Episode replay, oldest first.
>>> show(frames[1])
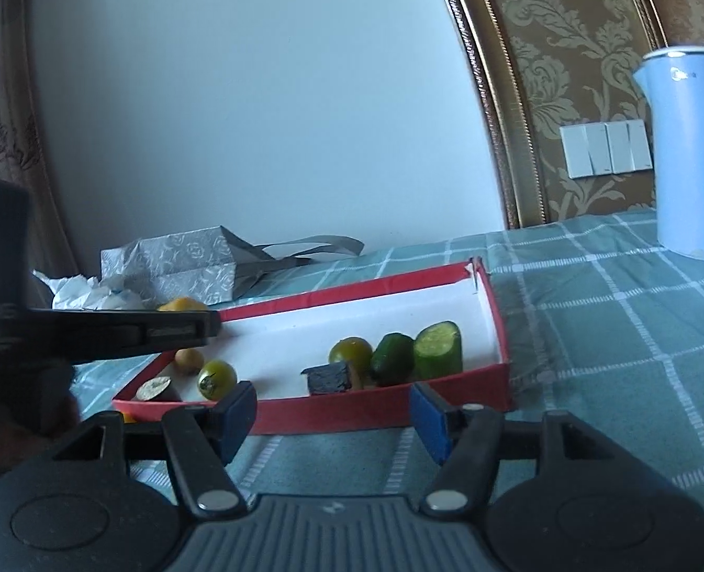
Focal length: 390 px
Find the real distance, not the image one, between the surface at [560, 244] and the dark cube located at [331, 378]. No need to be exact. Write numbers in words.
fourteen inches

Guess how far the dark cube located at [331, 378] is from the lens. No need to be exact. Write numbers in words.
ten inches

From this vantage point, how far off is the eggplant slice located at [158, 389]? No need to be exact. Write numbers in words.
eleven inches

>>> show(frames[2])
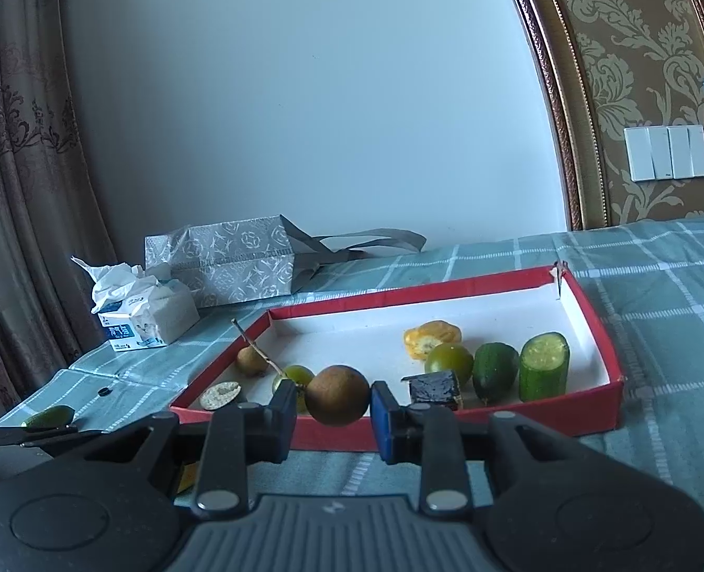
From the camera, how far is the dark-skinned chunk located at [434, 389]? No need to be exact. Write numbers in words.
nine inches

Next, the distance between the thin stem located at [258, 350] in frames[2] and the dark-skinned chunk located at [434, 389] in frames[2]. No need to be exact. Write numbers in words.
eight inches

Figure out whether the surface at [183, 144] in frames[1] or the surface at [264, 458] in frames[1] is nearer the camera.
the surface at [264, 458] in frames[1]

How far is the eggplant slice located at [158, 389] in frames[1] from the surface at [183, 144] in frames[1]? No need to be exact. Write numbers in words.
twenty-nine inches

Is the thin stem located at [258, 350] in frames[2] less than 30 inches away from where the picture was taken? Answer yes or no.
yes

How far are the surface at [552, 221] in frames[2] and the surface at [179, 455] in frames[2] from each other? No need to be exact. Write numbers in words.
twenty-nine inches

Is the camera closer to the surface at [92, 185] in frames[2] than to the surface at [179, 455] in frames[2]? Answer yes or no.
no

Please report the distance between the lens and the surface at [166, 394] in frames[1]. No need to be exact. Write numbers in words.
eleven inches

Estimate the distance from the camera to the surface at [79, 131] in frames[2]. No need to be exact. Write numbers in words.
thirty-nine inches

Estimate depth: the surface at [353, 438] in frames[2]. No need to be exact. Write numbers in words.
nine inches

